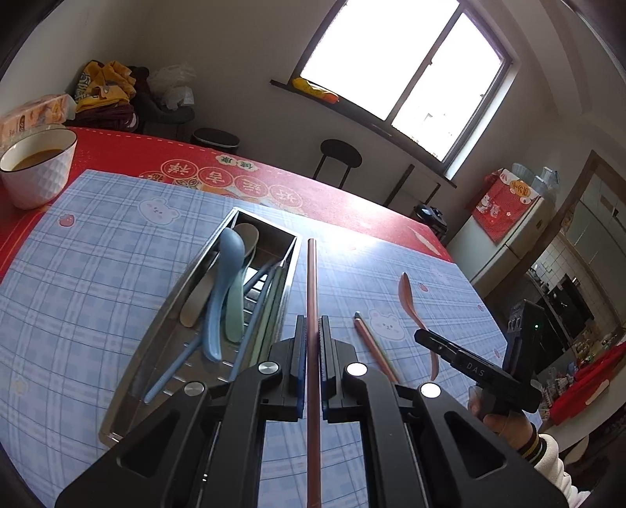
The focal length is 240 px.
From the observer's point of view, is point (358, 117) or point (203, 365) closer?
point (203, 365)

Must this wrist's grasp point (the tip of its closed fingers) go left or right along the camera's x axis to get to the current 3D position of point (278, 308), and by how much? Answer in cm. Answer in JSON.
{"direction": "left", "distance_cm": 2.8}

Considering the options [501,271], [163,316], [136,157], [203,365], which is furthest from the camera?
[501,271]

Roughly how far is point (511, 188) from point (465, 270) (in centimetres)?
80.2

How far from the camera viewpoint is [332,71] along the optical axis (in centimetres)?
105.3

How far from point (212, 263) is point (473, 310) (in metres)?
0.599

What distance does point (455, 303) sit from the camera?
1.585ft

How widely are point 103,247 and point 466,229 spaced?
218.5cm

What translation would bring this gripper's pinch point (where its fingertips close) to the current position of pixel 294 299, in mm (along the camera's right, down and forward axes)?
(-19, 12, 149)

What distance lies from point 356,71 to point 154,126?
1.124m

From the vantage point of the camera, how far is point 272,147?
1.179 meters

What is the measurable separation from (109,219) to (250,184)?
0.911ft

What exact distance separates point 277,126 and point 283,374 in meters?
1.271

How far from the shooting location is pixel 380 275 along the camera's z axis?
412mm

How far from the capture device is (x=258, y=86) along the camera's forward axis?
935 millimetres

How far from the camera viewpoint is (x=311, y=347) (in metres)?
0.109

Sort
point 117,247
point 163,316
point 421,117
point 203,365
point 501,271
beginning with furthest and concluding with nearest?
point 501,271 → point 421,117 → point 117,247 → point 203,365 → point 163,316

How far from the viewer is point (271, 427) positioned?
6.32 inches

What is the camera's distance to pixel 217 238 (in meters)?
0.236

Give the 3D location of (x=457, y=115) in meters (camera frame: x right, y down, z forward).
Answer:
(1.135, -1.120, 1.355)

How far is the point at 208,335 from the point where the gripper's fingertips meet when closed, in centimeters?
10.2

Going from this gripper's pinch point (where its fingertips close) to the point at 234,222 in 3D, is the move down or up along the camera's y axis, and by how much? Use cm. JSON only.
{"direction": "up", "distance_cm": 8.1}

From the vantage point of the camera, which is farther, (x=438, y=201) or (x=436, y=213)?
(x=438, y=201)

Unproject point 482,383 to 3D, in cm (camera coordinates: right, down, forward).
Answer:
(16.5, 11.9, 16.5)

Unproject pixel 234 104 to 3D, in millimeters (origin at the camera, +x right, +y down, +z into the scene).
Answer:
(-377, -766, 962)

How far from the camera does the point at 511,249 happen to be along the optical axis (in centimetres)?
139.4

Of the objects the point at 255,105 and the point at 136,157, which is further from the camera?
the point at 255,105
